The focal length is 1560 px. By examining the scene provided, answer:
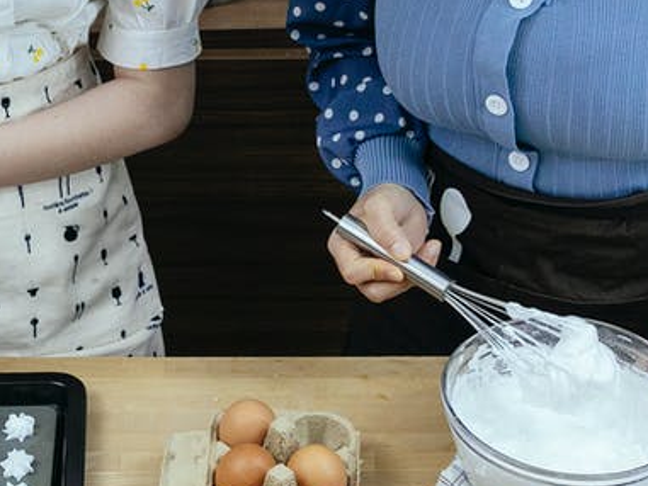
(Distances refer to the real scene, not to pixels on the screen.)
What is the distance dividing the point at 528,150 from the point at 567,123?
73 millimetres

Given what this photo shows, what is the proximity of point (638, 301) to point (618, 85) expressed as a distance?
11.6 inches

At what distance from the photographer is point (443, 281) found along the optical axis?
4.56 feet

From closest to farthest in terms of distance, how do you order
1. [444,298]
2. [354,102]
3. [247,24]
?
[444,298] → [354,102] → [247,24]

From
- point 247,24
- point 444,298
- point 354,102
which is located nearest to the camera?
point 444,298

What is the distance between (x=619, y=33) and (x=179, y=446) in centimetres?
54

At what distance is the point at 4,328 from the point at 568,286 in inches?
23.7

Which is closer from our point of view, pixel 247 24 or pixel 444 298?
pixel 444 298

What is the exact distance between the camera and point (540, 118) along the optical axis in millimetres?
1470

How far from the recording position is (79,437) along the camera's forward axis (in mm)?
1447

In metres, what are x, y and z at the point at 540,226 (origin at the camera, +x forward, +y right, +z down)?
(1.56, 0.21, -0.02)

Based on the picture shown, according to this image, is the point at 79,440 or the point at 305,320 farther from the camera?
the point at 305,320

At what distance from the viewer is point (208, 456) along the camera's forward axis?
139cm

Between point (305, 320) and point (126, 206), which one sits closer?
point (126, 206)

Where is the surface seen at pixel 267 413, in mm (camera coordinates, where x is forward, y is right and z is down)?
(1418, -51, 154)

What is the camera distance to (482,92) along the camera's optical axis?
4.79 feet

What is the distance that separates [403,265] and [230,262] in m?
1.12

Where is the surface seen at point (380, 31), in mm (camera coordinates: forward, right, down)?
(1530, 54, -207)

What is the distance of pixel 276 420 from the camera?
142cm

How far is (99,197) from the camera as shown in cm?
169

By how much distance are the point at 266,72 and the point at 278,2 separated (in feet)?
0.35

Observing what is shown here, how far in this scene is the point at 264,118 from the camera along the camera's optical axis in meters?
2.32

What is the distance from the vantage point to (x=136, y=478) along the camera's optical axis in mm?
1435
